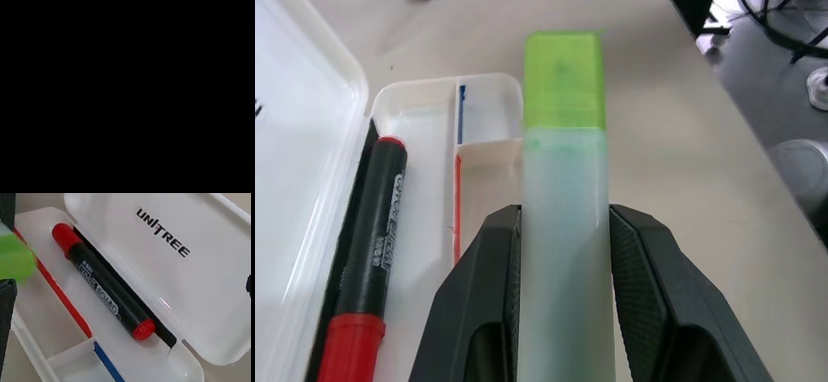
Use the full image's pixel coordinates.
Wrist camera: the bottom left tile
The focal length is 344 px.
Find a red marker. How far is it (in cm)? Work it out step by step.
Position in the image: (102, 285)
Opposite edges: (92, 289), (110, 274)
Apparent size = √((110 - 92)² + (289 - 274)²) = 23 px
Real size ≈ 1.8 cm
Depth = focal length · real size / apparent size = 344 · 1.8 / 23 = 26.9 cm
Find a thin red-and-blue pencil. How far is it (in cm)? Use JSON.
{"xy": [63, 297], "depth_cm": 25.4}
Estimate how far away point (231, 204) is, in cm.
20.2
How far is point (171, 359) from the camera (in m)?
0.24
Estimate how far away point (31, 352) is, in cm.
22.0
